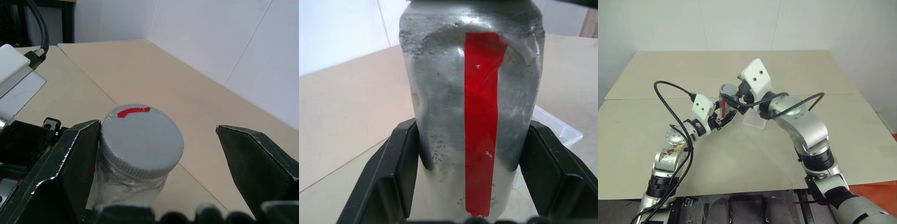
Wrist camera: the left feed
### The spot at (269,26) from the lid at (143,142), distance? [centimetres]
60.4 centimetres

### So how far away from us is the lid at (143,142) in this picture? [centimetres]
8.4 centimetres

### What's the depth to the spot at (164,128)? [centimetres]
9.7 centimetres

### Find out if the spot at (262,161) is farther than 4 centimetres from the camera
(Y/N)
Y

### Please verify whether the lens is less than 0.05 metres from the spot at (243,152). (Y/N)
N

